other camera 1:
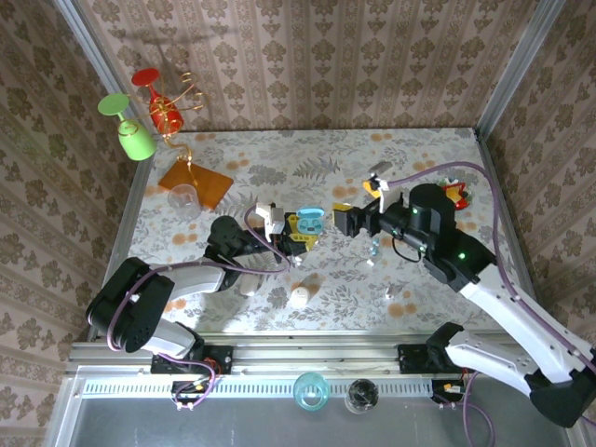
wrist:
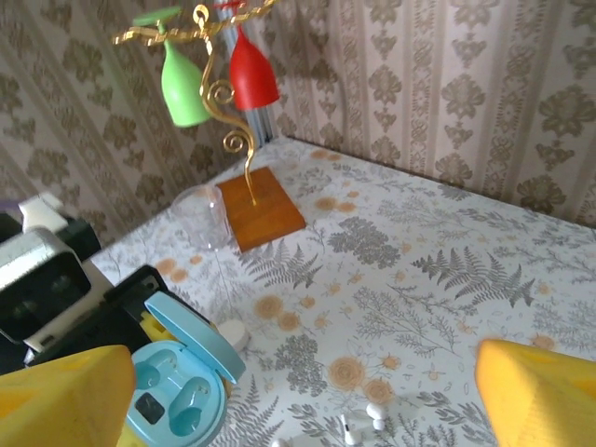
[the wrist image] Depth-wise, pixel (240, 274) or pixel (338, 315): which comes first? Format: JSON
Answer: {"value": "pixel (338, 315)"}
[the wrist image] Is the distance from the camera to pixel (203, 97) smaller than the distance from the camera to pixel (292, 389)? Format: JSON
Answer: {"value": false}
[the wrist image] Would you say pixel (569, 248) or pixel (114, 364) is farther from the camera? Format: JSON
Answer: {"value": "pixel (569, 248)"}
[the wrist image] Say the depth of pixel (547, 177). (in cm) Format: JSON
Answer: {"value_cm": 54.7}
